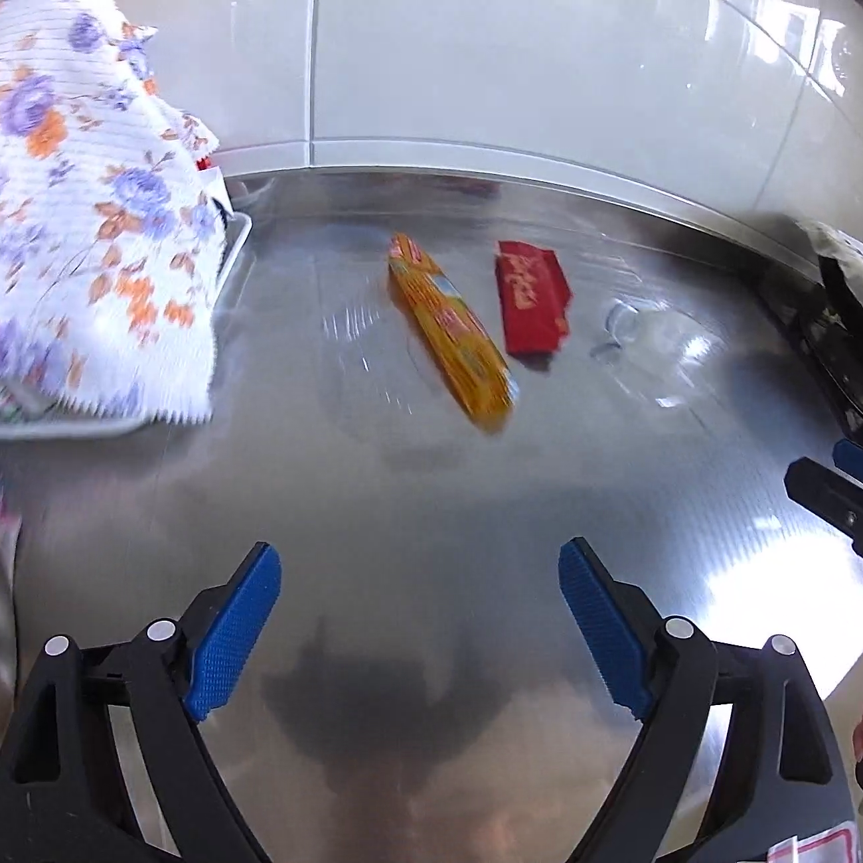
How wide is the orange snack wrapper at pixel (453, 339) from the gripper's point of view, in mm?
38mm
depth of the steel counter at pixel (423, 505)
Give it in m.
0.199m
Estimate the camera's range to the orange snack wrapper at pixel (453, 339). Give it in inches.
9.4in
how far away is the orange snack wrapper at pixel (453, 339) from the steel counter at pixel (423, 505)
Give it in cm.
10.2cm
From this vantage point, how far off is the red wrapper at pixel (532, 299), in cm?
28.1cm
